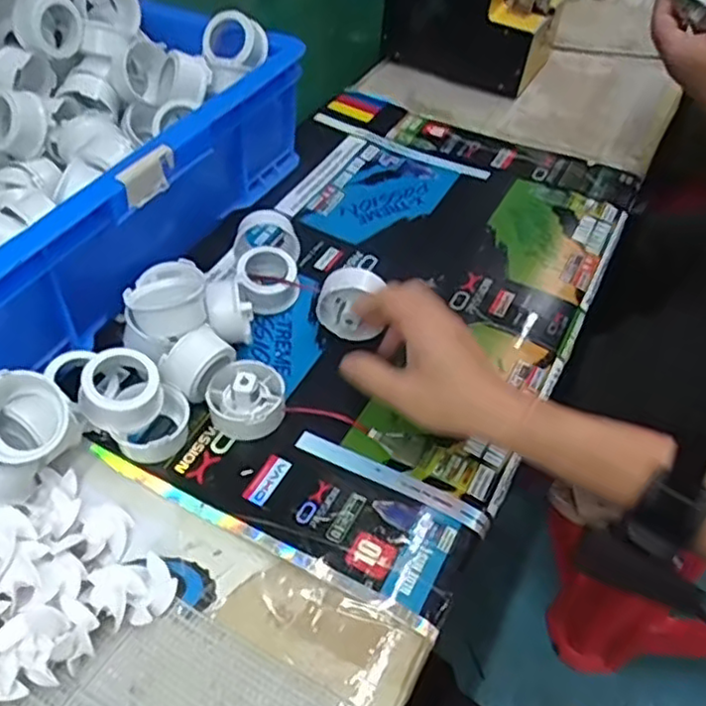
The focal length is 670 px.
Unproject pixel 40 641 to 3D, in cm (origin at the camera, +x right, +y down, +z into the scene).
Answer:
(-16.4, 15.1, 34.5)

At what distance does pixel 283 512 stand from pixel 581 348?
498mm

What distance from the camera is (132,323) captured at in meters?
0.46

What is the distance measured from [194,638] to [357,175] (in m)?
0.47

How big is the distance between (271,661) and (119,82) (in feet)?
1.60

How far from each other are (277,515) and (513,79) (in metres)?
0.60

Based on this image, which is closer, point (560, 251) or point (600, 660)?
point (560, 251)

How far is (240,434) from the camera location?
18.41 inches

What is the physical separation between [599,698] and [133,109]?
105.3cm

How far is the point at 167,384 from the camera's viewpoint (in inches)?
18.25

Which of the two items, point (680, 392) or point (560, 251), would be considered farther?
point (680, 392)

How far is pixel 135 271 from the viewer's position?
23.21 inches

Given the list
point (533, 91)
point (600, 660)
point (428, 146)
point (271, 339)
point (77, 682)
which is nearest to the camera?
point (77, 682)

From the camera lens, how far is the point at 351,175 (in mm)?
686

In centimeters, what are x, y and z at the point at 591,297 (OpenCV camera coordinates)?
(20.3, -4.7, 58.4)

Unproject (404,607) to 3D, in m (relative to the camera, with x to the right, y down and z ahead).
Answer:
(0.029, 0.147, 0.387)

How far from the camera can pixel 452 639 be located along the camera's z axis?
106.5cm

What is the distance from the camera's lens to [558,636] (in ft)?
3.48

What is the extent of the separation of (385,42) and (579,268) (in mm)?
419

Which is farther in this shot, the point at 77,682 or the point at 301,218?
the point at 301,218

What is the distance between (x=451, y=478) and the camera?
0.45 metres

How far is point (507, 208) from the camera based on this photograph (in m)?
0.65

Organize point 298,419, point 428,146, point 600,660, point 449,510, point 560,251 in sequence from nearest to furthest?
point 449,510 < point 298,419 < point 560,251 < point 428,146 < point 600,660
